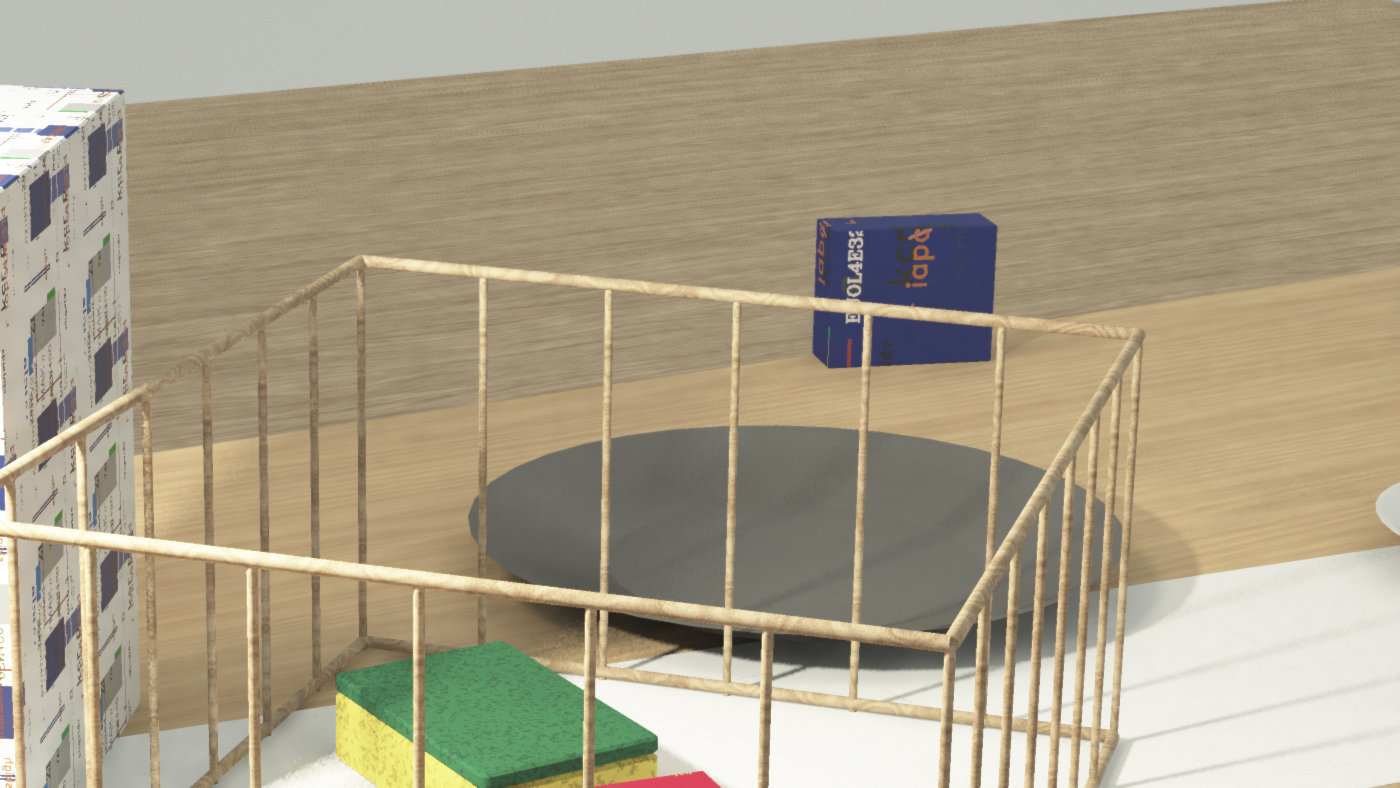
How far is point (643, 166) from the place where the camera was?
5389mm

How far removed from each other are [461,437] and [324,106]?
4.383 meters

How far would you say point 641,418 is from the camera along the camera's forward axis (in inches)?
60.21

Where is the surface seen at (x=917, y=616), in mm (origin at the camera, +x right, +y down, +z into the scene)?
(85, 87, 1265)

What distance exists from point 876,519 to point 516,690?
0.310 metres

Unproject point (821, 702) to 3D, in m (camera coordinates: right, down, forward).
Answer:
(0.044, 0.112, 1.180)

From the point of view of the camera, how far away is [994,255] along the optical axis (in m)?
1.624

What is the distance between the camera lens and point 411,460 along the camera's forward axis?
4.783 feet

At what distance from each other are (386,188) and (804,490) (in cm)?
383.6

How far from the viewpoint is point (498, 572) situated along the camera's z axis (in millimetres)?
1316

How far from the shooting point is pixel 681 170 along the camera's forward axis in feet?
17.605

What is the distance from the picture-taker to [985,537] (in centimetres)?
135.1

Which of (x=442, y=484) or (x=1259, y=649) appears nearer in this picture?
(x=1259, y=649)

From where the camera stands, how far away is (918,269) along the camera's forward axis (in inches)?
63.63

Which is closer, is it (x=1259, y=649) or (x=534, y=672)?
(x=534, y=672)

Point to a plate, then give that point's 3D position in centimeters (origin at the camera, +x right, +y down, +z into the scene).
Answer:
(782, 524), at (3.5, 5.5, 137.0)

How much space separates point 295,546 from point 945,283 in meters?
0.420

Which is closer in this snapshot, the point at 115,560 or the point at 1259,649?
the point at 115,560
